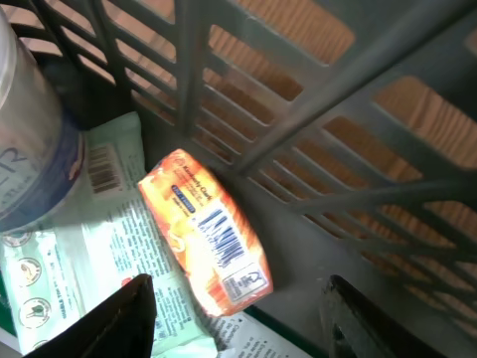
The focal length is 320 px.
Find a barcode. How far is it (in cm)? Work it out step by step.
Location: (104, 172)
Edges: (89, 174), (117, 166)
Size in the image = √((117 - 89)² + (174 - 166)²) = 29 px
Physical size ≈ 1.4 cm
Distance from the camera = focal length × physical size / size in the image = 320 × 1.4 / 29 = 15.4 cm
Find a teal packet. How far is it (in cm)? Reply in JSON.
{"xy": [108, 245], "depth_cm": 15.7}
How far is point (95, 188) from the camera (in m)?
0.16
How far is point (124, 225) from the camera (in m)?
0.16
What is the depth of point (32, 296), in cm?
14.6
